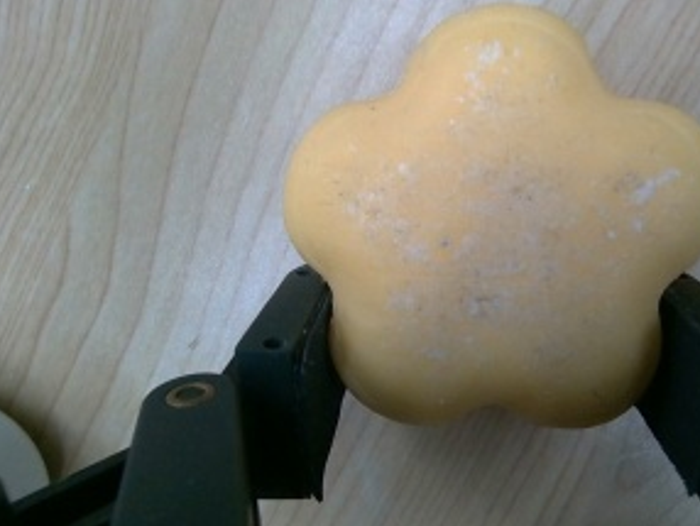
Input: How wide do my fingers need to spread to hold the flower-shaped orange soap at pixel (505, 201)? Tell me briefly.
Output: The true width of the flower-shaped orange soap at pixel (505, 201) is 5.3 cm.
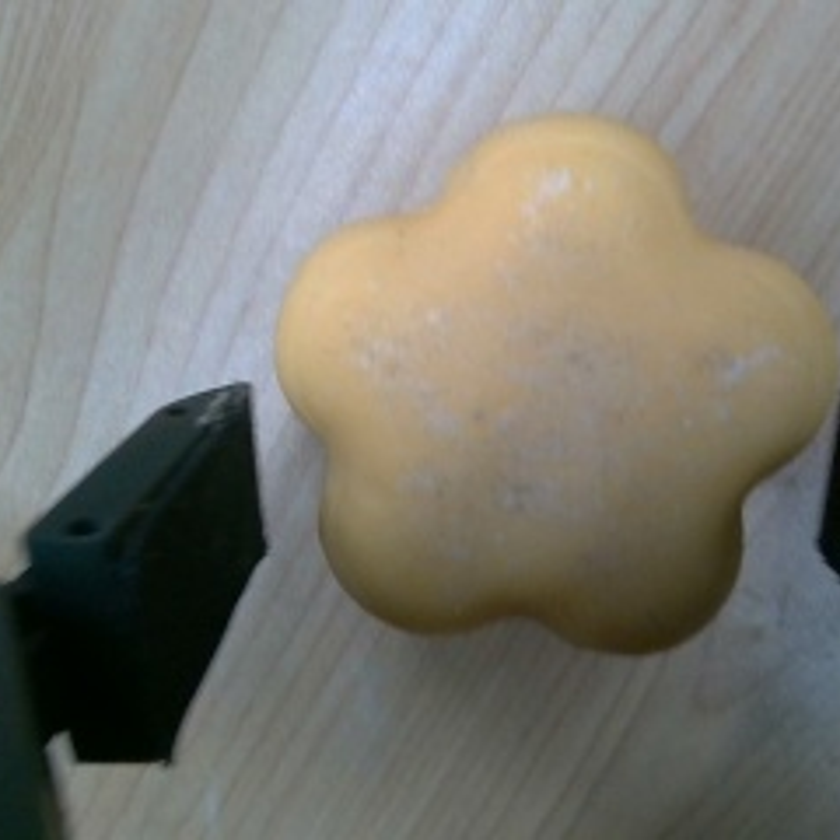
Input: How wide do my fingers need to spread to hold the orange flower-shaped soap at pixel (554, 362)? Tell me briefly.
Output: The true width of the orange flower-shaped soap at pixel (554, 362) is 5.6 cm.
